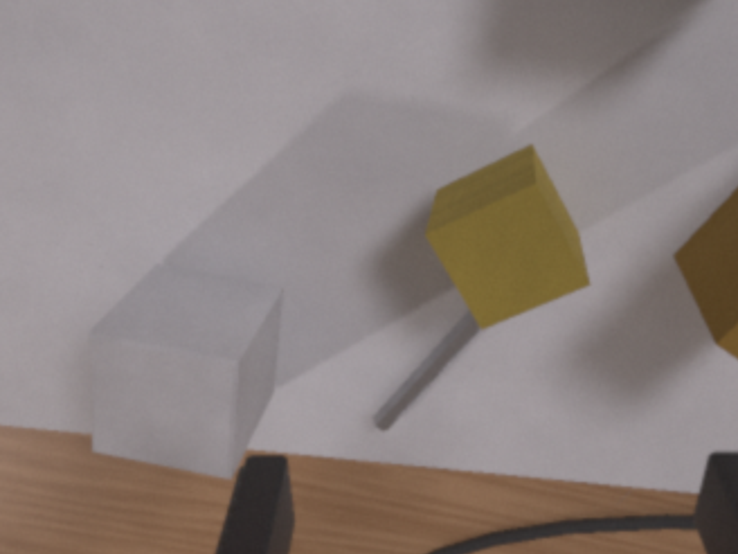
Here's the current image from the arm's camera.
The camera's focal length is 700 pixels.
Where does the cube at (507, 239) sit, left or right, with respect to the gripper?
right
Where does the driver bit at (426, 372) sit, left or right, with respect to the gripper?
left
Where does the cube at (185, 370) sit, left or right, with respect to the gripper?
left
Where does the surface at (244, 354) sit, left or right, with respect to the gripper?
left
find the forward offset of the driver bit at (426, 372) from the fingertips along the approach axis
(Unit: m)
~0.106 m
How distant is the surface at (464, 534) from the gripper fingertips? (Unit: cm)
~18.7 cm
